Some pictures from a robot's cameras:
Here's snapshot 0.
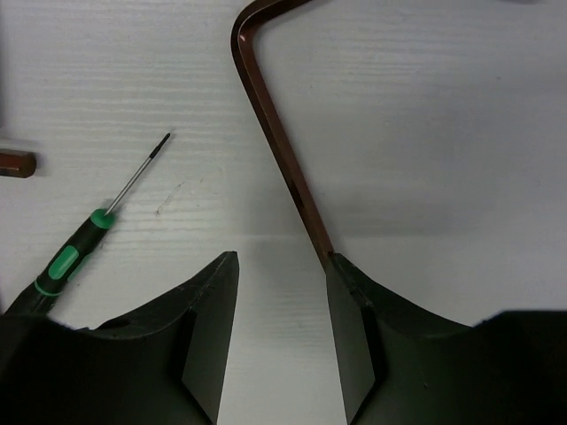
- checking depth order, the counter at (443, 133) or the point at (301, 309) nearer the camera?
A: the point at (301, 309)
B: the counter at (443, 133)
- B
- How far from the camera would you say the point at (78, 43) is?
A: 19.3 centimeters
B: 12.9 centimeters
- B
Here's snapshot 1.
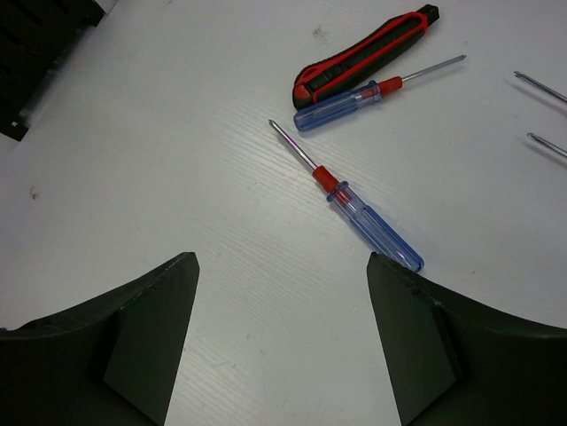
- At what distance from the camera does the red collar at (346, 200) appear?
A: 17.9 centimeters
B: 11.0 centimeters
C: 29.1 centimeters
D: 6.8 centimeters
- C
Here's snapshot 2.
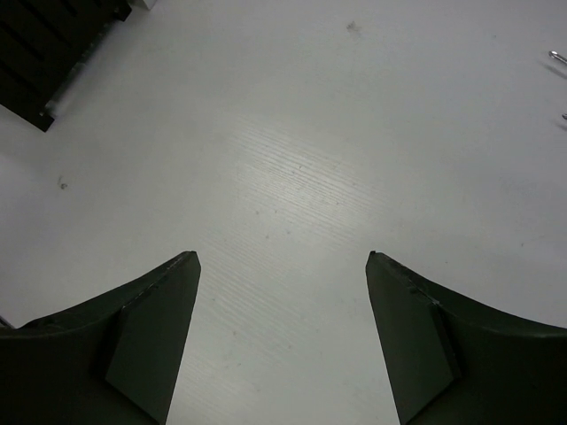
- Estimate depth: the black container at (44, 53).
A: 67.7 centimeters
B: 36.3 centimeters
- B
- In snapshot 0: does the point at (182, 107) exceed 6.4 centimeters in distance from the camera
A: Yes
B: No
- A
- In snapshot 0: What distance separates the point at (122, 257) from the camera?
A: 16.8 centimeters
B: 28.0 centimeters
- A
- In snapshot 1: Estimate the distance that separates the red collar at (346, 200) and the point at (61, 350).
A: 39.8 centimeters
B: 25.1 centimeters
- B
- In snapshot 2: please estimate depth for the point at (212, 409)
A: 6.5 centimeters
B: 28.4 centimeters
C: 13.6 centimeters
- B
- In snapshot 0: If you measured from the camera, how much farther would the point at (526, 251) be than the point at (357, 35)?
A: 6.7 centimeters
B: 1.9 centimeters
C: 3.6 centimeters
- C
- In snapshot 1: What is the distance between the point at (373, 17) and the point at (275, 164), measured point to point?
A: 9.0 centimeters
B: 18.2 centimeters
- B
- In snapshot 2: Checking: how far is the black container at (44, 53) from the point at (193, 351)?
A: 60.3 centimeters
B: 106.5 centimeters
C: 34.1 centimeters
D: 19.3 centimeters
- C
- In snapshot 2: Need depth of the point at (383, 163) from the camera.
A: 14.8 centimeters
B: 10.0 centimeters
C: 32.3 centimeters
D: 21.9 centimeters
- C
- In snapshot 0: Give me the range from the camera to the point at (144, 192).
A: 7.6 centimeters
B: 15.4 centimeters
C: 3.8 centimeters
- B
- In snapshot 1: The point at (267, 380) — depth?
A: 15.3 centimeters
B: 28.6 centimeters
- B
